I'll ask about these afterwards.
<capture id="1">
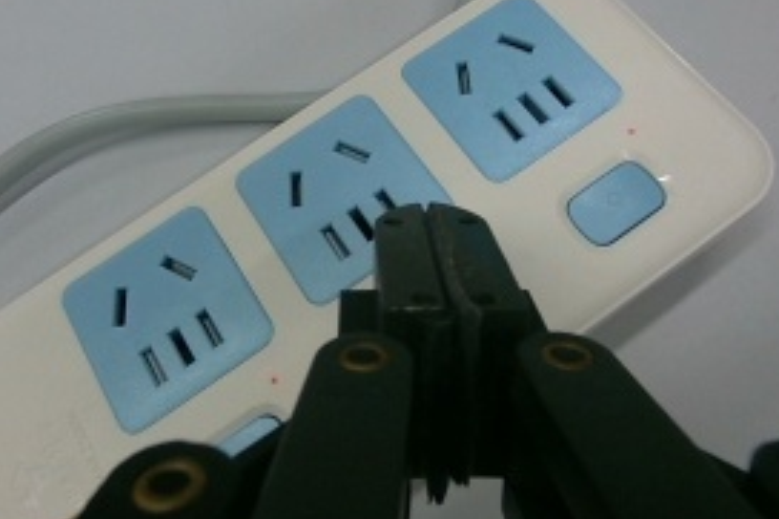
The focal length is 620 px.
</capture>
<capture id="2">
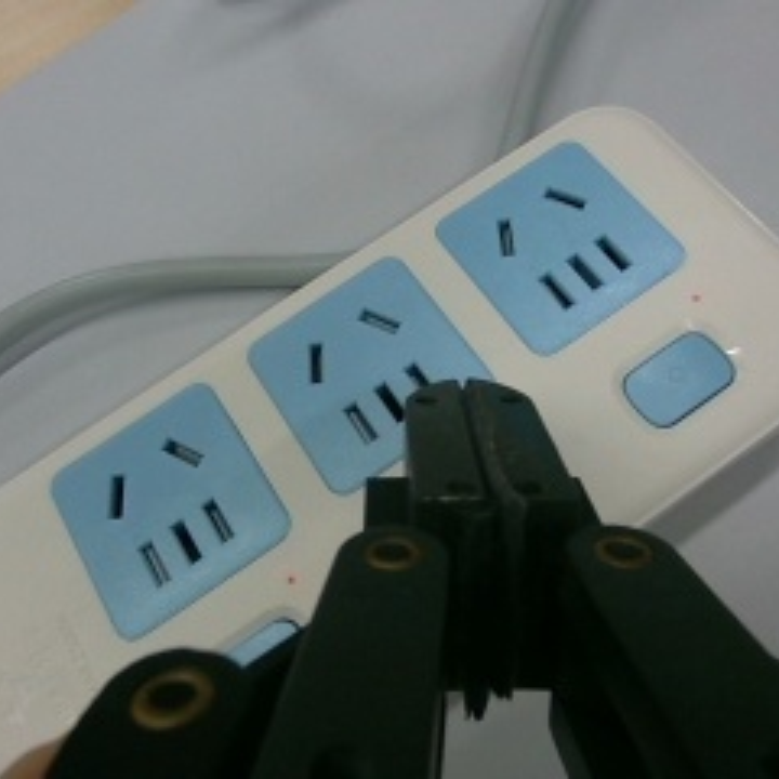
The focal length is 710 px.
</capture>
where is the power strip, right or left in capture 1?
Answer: right
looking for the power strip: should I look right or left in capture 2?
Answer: right
